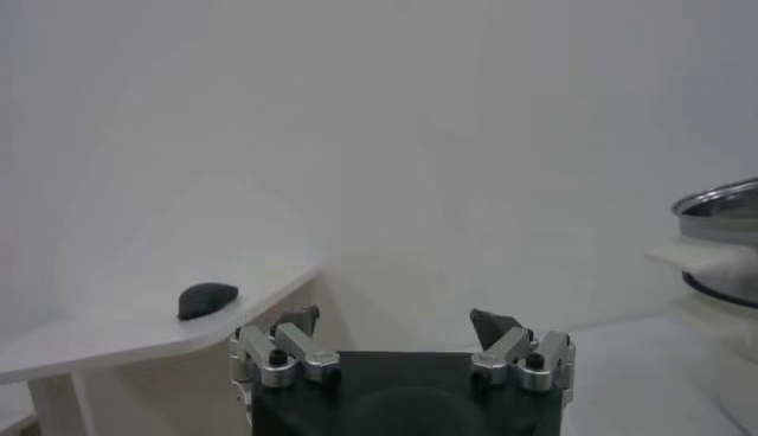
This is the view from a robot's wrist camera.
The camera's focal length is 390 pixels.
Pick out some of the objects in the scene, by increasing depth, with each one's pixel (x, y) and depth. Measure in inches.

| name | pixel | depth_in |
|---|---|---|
| metal pot | [717, 251] | 12.6 |
| black computer mouse | [200, 299] | 21.8 |

